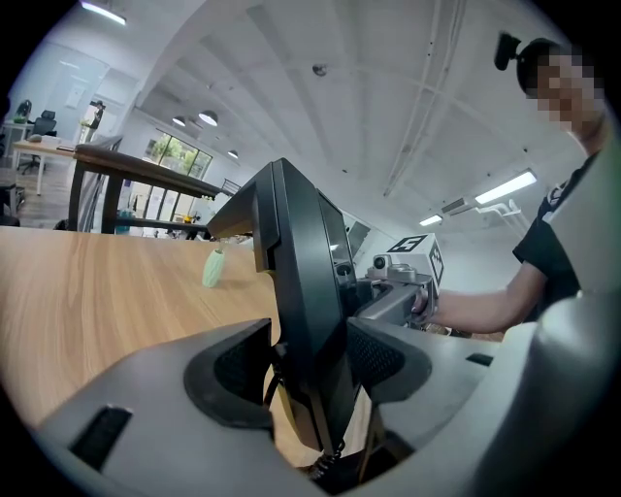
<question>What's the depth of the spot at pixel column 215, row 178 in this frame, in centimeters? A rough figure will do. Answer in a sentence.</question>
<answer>The spot at pixel column 215, row 178 sits 589 cm from the camera.</answer>
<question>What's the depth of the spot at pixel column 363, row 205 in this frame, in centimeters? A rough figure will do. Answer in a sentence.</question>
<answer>The spot at pixel column 363, row 205 sits 520 cm from the camera.</answer>
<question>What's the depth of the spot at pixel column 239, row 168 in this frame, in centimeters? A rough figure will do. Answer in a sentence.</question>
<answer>The spot at pixel column 239, row 168 sits 635 cm from the camera.</answer>
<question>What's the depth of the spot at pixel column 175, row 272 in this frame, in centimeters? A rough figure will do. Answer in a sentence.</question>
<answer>The spot at pixel column 175, row 272 sits 37 cm from the camera.</answer>
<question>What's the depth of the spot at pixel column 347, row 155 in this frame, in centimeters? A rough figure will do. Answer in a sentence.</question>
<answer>The spot at pixel column 347, row 155 sits 396 cm from the camera.</answer>
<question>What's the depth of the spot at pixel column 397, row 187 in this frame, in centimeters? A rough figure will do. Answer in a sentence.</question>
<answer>The spot at pixel column 397, row 187 sits 391 cm from the camera.</answer>
